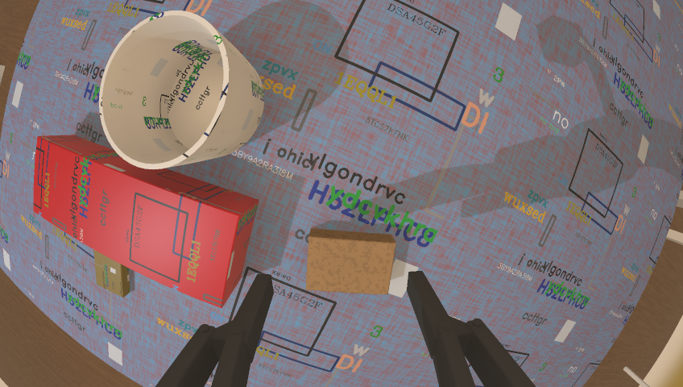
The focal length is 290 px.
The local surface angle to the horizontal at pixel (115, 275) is 0°.
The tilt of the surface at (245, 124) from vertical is 1°.
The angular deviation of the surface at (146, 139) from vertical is 1°.
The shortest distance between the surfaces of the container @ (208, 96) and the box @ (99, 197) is 2 cm.
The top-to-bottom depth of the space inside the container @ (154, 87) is 8 cm.
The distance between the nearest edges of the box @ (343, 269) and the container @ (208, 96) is 9 cm.
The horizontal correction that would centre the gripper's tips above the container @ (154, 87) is 15 cm.
